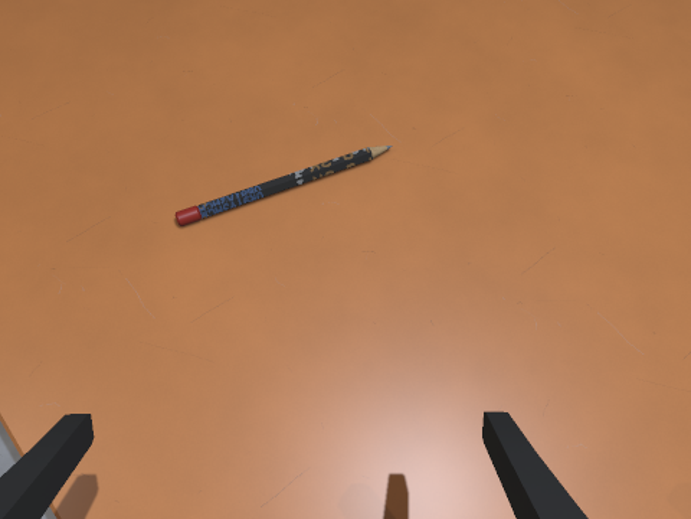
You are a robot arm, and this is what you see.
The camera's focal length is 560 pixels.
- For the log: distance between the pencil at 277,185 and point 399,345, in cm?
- As the crow flies, the pencil at 277,185 to point 399,345 is 9.7 cm.
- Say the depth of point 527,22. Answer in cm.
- The distance from the camera to point 527,22 is 33.8 cm.
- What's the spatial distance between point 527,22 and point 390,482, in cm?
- Point 390,482 lies at a distance from point 527,22 of about 27.5 cm.
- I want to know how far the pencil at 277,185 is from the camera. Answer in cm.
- The scene depth at the pencil at 277,185 is 27.0 cm.
